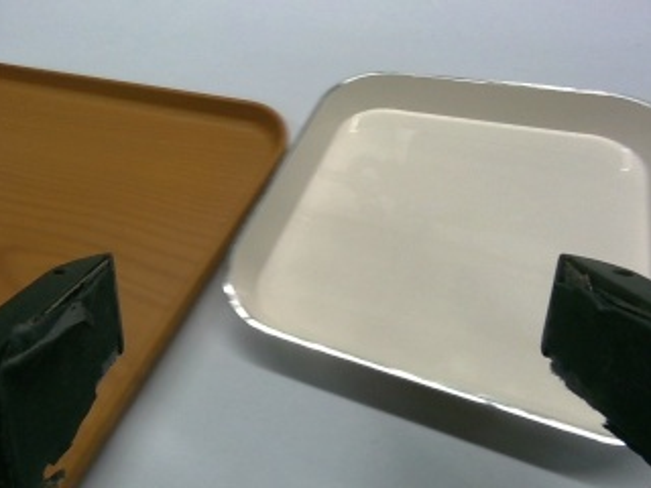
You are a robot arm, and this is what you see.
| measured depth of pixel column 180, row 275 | 7.1 in |
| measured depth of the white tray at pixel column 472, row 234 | 7.2 in |
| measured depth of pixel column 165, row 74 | 11.2 in |
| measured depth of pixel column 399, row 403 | 5.7 in |
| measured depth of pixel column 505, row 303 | 6.4 in |
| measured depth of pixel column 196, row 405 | 5.9 in |
